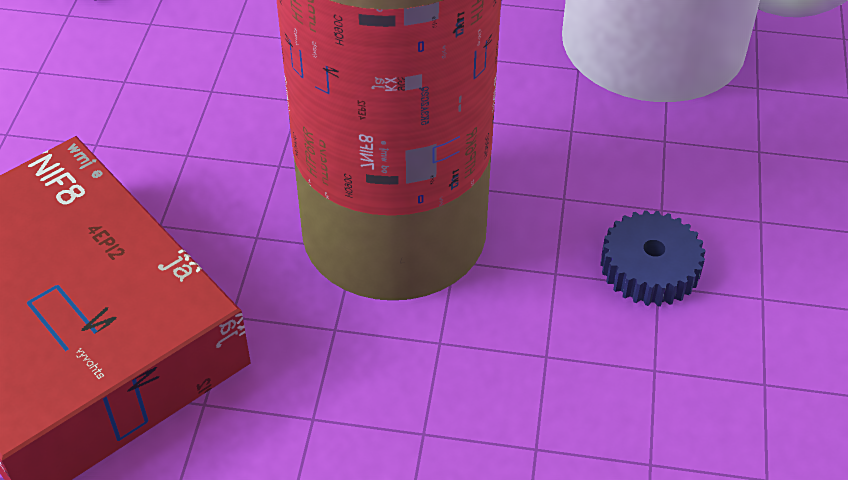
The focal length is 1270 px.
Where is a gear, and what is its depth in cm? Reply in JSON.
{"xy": [652, 258], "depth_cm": 39.3}
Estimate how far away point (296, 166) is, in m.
0.377
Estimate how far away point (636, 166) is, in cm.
43.1
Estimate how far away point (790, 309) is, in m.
0.392
